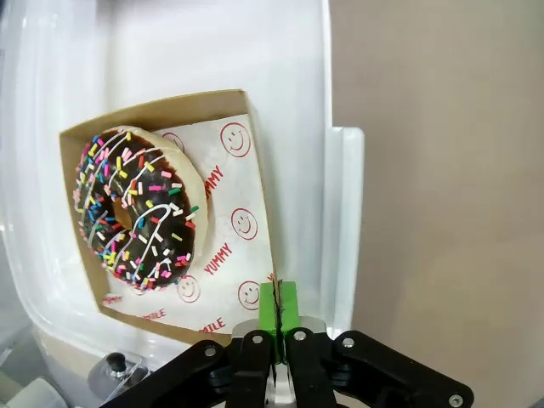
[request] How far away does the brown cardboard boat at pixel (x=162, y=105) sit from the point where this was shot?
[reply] The distance between the lens and the brown cardboard boat at pixel (x=162, y=105) is 14.5 centimetres.
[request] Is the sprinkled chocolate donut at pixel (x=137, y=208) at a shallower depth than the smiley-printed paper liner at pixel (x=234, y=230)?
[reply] Yes
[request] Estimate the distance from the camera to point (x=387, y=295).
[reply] Point (x=387, y=295) sits 18.3 centimetres from the camera.
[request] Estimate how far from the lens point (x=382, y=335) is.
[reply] The picture puts point (x=382, y=335) at a depth of 18.9 centimetres.
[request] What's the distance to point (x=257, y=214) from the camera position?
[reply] From where the picture was taken, point (x=257, y=214) is about 17.2 centimetres away.
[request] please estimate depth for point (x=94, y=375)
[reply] Seen from the camera, point (x=94, y=375) lies at a depth of 18.1 centimetres.
